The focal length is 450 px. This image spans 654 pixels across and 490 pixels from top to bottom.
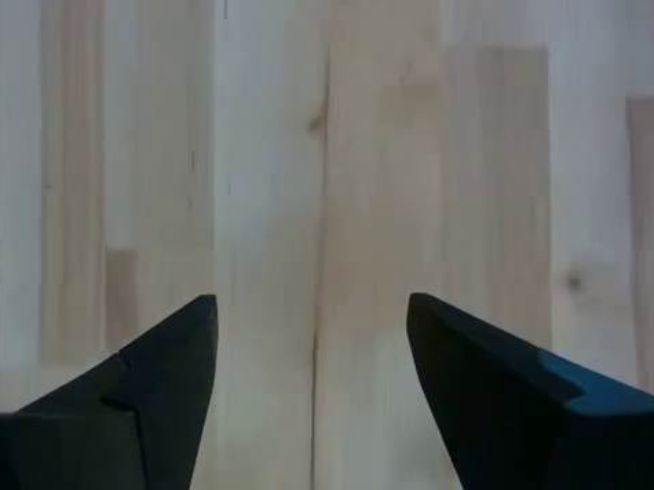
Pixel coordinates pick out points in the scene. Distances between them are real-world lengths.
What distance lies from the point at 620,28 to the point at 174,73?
0.18 m

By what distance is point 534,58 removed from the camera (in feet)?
0.60

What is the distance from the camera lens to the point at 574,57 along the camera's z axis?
0.607 feet

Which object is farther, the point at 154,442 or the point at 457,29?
the point at 457,29

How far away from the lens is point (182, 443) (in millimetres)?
77

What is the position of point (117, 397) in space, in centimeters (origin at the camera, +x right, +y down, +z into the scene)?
(-2.9, 2.1, 5.9)

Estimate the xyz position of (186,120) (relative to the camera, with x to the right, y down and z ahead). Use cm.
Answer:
(-5.5, -4.9, 17.1)

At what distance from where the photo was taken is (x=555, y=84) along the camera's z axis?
18.5cm

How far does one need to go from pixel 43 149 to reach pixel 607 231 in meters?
0.23

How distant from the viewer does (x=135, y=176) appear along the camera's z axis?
169 mm

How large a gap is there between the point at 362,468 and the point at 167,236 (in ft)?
0.39

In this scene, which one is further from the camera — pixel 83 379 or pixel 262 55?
pixel 262 55

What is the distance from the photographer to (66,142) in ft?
0.55

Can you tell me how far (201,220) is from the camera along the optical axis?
172 millimetres

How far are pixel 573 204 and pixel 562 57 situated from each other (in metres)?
0.06

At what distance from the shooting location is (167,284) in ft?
0.56

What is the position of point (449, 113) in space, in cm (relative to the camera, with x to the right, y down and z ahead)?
(4.7, -5.2, 18.1)

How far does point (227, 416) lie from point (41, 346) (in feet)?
0.26

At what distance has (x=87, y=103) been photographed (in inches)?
6.59

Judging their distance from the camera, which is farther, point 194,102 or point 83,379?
point 194,102
